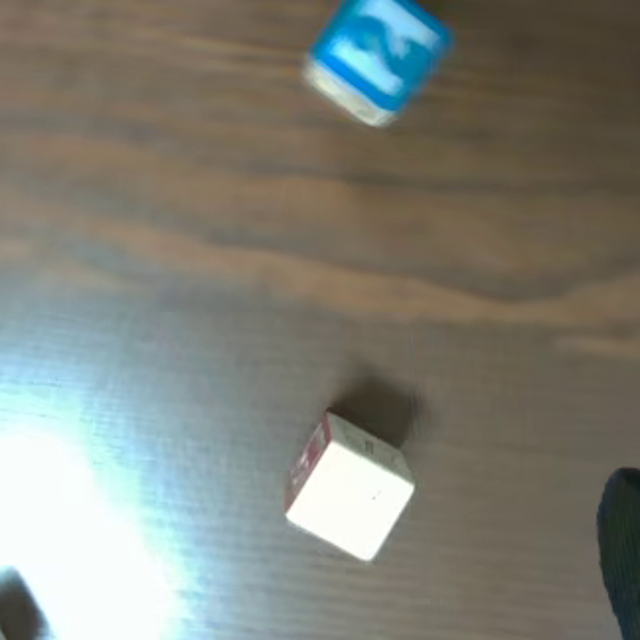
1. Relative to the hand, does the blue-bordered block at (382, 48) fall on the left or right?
right
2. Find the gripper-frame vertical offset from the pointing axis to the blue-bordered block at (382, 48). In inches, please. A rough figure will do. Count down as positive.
-2
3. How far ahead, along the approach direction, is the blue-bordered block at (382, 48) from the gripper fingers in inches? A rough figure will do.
5
